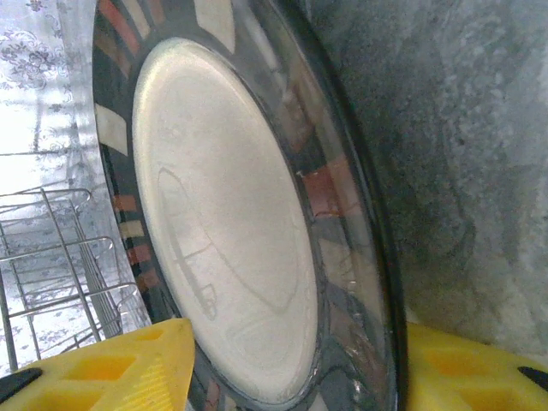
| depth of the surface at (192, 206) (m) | 0.166 |
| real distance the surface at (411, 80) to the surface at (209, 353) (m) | 0.170 |
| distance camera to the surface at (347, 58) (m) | 0.084 |
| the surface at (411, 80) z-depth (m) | 0.073 |
